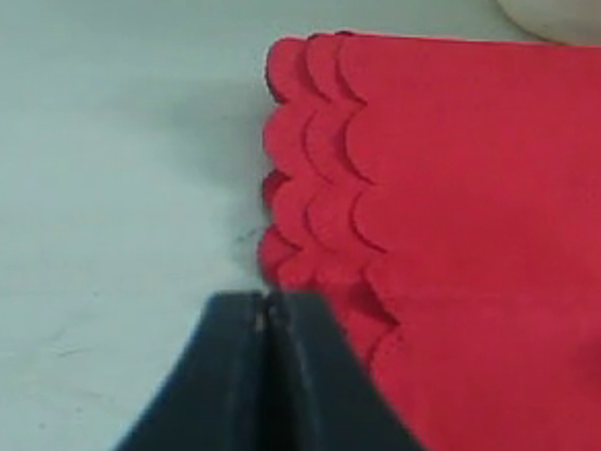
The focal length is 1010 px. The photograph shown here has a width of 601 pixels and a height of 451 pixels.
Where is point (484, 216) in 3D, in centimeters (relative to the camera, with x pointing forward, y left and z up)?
(38.4, -6.8, 0.4)

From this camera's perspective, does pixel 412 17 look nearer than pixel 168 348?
No

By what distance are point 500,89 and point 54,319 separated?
20.5 centimetres

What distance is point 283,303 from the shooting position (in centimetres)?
11.4

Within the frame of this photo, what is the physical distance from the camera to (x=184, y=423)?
88 mm

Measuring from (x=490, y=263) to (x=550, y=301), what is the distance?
24 mm

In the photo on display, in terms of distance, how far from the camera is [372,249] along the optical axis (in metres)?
0.370

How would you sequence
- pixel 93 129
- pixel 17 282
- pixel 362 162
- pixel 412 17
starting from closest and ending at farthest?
pixel 17 282
pixel 362 162
pixel 93 129
pixel 412 17

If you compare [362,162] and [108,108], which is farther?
[108,108]

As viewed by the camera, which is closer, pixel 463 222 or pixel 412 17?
pixel 463 222

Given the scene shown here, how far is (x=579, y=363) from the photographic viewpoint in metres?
0.336

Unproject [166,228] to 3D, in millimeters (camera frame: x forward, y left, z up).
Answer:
(386, 51, -1)

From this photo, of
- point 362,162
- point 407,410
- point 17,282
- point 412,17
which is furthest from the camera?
point 412,17

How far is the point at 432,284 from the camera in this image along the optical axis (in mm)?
359

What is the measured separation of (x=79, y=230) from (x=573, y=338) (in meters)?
0.180

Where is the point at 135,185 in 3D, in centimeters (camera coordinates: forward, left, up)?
(40.4, 6.6, 1.6)

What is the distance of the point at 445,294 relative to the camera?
1.164 ft

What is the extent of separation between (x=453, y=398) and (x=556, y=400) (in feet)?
0.103

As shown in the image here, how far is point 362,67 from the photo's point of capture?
16.46 inches

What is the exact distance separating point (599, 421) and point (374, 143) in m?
0.136

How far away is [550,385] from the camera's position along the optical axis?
32.9 cm

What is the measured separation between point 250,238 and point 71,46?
0.521ft

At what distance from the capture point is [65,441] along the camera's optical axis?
12.52 inches
